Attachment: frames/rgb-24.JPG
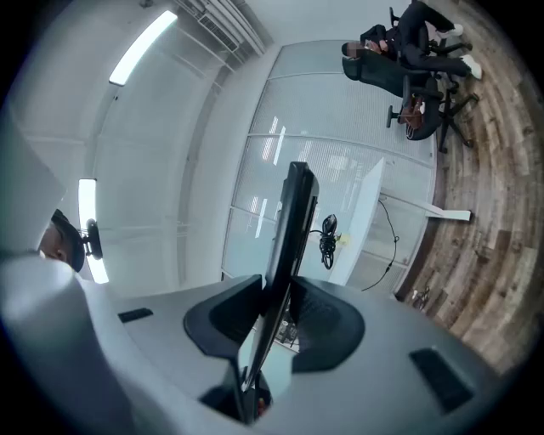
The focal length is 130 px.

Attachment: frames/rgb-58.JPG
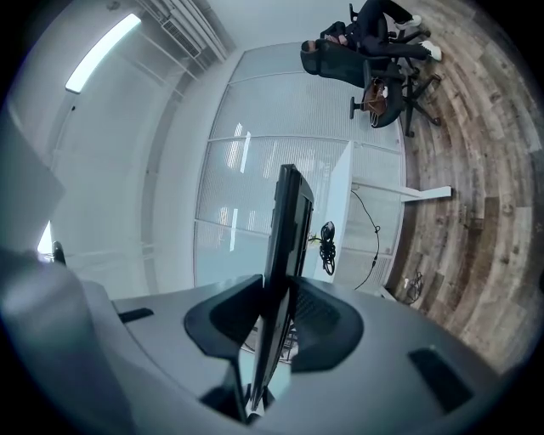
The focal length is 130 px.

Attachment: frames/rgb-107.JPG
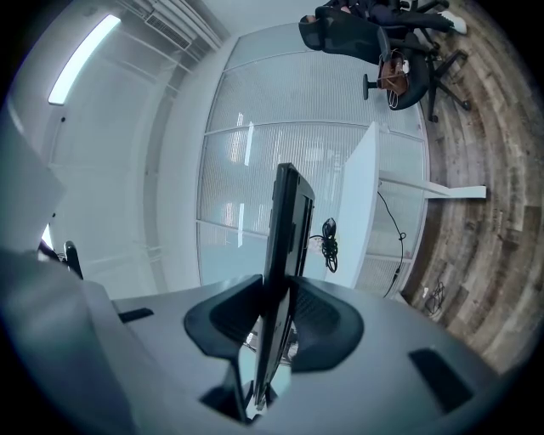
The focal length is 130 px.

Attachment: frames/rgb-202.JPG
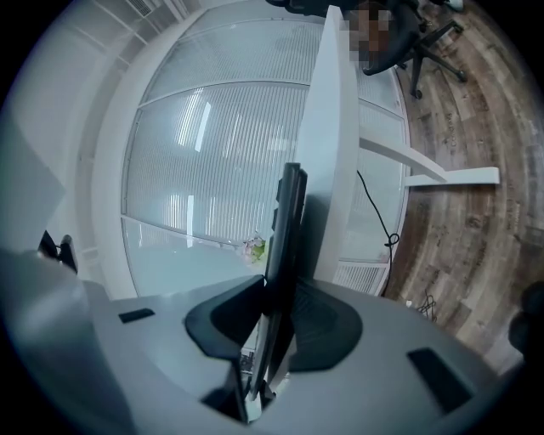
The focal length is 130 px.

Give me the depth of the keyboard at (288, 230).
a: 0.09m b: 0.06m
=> a: 0.09m
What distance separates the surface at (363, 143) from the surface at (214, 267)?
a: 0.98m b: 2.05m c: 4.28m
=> a: 0.98m
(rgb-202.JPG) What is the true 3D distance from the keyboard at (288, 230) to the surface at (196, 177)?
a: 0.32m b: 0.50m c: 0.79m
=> c: 0.79m
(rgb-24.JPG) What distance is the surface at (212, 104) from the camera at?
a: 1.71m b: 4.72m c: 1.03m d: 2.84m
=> a: 1.71m
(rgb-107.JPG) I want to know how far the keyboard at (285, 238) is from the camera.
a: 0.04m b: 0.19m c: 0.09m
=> c: 0.09m
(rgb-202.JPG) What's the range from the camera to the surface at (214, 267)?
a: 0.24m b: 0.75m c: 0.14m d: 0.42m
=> b: 0.75m
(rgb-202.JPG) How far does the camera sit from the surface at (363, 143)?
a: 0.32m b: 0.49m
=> a: 0.32m
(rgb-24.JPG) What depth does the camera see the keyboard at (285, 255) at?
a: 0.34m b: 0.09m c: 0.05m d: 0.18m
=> b: 0.09m
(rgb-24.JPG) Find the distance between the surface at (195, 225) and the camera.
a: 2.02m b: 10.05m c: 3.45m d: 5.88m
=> a: 2.02m
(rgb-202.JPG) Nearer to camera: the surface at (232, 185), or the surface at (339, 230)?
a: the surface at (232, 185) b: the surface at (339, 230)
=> b: the surface at (339, 230)
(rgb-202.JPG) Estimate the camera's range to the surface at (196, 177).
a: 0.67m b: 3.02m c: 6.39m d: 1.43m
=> a: 0.67m
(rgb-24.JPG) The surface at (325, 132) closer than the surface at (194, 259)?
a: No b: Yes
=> b: Yes
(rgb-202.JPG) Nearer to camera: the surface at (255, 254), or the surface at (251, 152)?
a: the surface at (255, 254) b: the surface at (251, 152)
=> a: the surface at (255, 254)
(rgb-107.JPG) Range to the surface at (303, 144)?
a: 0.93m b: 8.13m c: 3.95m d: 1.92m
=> a: 0.93m
